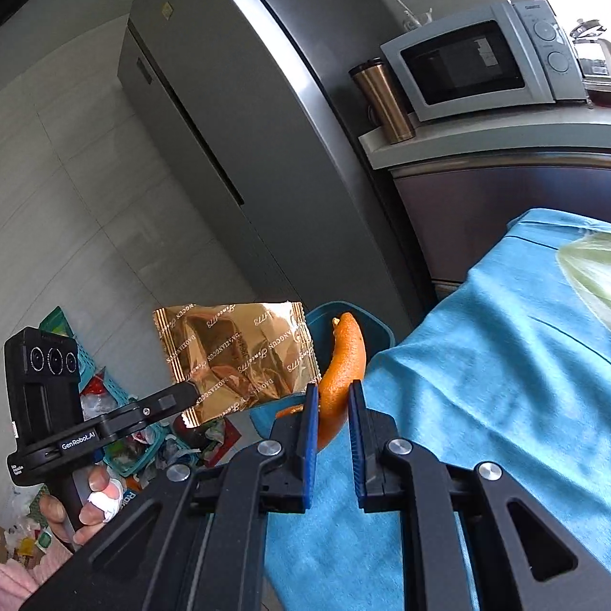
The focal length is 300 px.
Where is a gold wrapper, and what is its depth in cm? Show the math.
Location: (245, 356)
Endpoints: (225, 305), (255, 405)
Apparent size = sqrt((255 - 225)^2 + (405 - 305)^2) = 104 px
True size ≈ 7.0 cm
Depth = focal length * true size / apparent size = 300 * 7.0 / 104 = 20.2 cm
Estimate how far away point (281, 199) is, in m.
0.76
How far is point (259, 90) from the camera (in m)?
0.49
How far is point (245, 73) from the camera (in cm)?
46.8
